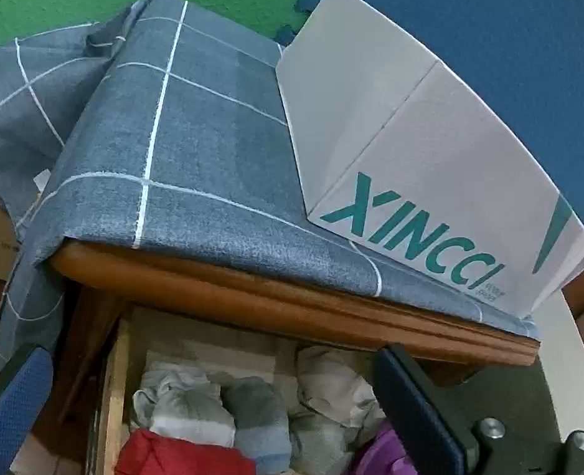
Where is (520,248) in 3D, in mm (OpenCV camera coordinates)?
(175, 8, 254)

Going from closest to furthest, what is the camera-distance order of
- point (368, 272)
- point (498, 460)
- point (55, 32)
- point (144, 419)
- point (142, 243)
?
point (498, 460), point (142, 243), point (368, 272), point (144, 419), point (55, 32)

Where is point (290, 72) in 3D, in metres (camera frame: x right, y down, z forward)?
(0.003, -0.151, 0.332)

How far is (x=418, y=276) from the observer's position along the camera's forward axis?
0.817 feet

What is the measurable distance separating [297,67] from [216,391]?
300 mm

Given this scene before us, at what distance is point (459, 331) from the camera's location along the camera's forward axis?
0.260 m

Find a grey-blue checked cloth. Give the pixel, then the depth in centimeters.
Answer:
(191, 137), 20.8 centimeters

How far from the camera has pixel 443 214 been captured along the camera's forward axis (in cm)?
22.9

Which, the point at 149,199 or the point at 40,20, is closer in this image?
the point at 149,199

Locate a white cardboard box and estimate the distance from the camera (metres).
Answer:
[433,161], 0.201 metres

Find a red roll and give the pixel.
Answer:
(180,473)

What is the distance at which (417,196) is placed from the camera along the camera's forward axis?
218 millimetres

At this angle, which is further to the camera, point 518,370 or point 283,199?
point 518,370

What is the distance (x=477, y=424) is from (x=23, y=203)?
48.0 centimetres

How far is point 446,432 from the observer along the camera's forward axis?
74 mm

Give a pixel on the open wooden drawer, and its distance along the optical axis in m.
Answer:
(108,442), 0.215 m

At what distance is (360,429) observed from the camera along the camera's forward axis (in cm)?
38.0

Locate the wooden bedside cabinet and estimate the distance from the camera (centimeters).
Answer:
(277, 298), 18.4 centimeters

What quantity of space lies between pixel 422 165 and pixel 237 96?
0.506 ft

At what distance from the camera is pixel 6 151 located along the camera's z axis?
0.351 metres

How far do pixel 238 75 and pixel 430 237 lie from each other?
8.19 inches

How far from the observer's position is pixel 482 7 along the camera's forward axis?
46.2cm
